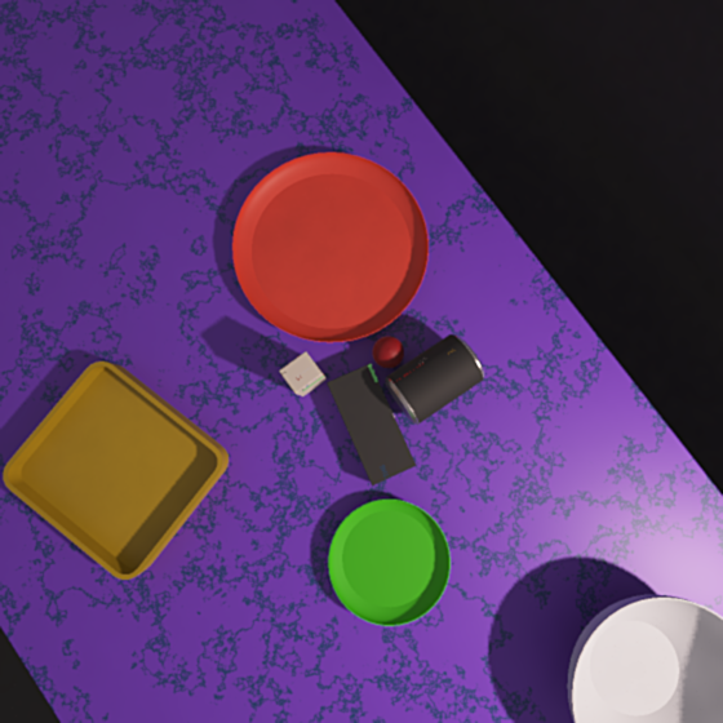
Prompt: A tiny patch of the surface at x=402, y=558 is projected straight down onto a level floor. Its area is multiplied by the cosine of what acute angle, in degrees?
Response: 0°.

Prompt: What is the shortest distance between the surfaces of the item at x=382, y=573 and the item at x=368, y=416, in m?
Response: 0.021 metres.

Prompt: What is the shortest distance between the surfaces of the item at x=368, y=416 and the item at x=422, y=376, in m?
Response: 0.007 metres.

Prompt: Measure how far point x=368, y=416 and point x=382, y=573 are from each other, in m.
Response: 0.208 metres.

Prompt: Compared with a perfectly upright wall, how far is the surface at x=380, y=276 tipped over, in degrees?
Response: 90°.

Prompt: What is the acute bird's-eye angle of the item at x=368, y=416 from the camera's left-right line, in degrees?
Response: 66°.

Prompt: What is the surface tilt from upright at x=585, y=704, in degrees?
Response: 47°.

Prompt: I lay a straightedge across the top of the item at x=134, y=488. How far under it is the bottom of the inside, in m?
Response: 0.025 metres.

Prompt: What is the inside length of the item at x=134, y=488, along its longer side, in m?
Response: 0.210 metres.

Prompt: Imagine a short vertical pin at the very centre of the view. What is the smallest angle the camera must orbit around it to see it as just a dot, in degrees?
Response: 6°.

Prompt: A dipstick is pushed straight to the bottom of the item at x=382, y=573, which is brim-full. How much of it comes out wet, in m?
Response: 0.016 metres.

